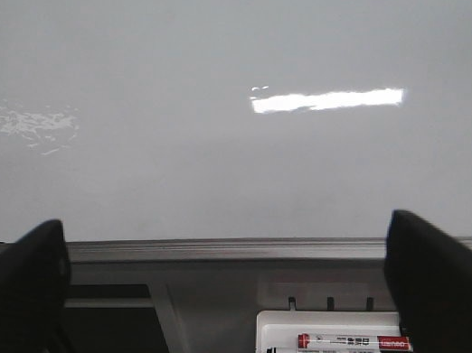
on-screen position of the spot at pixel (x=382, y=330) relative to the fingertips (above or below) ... below
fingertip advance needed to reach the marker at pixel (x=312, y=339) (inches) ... 10
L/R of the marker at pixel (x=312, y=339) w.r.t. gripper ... right
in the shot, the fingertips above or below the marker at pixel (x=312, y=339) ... above
